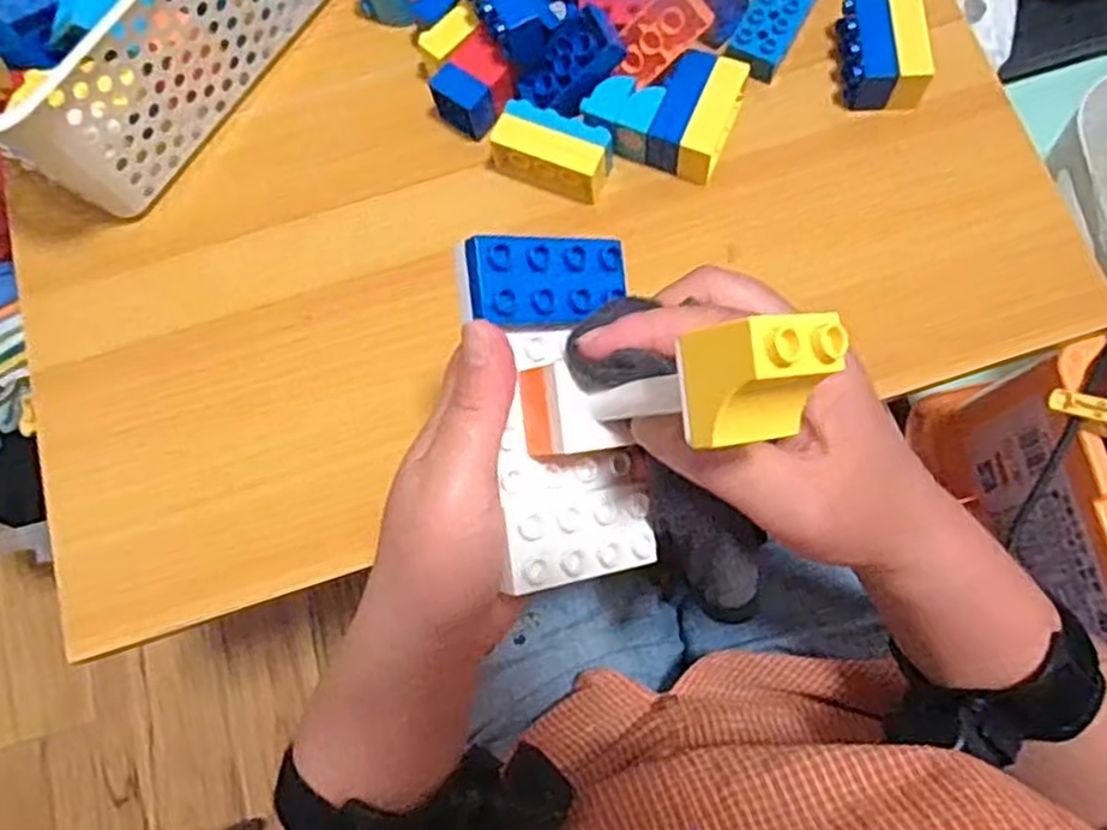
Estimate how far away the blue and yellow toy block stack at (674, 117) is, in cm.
46.8
